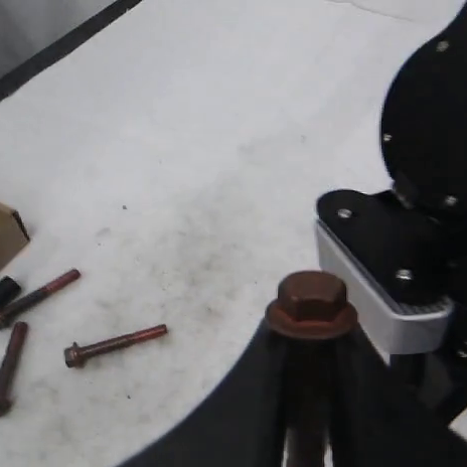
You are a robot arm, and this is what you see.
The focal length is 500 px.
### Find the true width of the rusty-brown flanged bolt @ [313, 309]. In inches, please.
0.7in

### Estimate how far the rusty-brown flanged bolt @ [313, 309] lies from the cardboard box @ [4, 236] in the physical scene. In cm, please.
40.5cm

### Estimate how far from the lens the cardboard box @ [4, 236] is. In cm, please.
41.9cm

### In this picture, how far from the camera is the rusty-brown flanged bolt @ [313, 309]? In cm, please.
10.3cm

